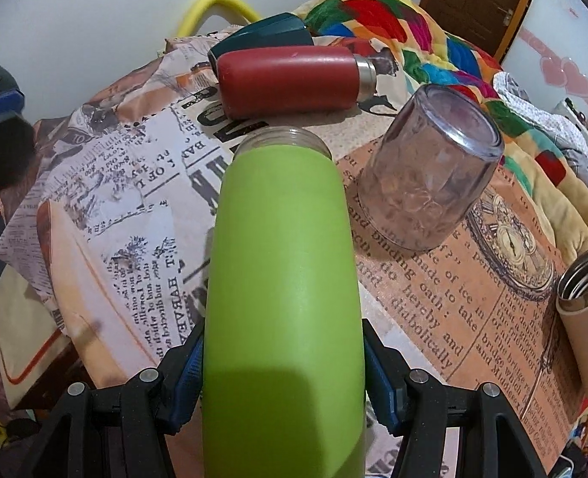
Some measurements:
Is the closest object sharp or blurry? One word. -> Sharp
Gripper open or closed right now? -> Partly open, around an object
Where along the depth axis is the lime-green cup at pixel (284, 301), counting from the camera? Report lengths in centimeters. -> 8.4cm
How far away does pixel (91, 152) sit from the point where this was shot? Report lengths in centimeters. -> 23.1cm
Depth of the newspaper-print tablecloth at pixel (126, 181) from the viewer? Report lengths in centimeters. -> 17.1cm
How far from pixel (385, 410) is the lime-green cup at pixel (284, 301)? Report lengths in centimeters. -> 5.0cm
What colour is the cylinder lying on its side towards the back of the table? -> It's dark red with a silvery end.
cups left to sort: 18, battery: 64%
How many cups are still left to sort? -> 18 cups
